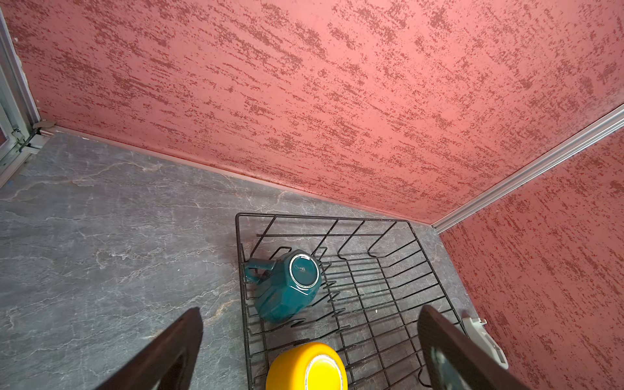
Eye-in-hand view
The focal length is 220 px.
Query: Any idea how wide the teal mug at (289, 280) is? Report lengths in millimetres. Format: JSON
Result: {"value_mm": 79}
